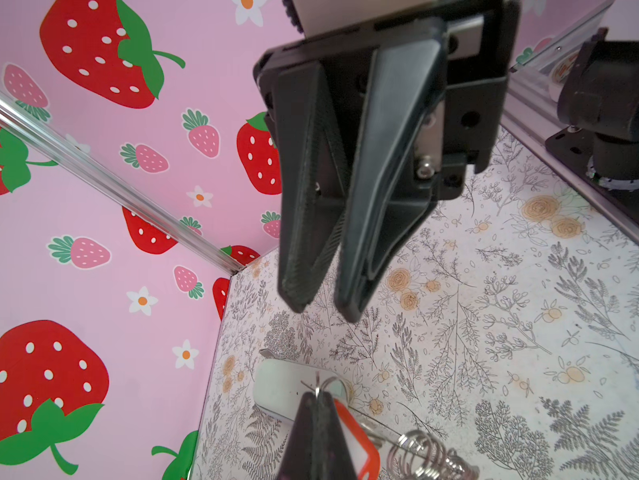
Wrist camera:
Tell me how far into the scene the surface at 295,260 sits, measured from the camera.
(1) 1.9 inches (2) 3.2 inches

2

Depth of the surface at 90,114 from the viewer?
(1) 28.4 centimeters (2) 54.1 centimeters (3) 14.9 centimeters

2

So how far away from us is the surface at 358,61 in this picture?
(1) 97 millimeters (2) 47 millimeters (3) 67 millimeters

1

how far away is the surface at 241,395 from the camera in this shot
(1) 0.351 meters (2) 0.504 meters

2

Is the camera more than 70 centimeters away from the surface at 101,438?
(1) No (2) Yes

1

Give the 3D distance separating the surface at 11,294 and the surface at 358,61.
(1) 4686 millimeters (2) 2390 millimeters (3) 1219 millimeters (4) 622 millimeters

4

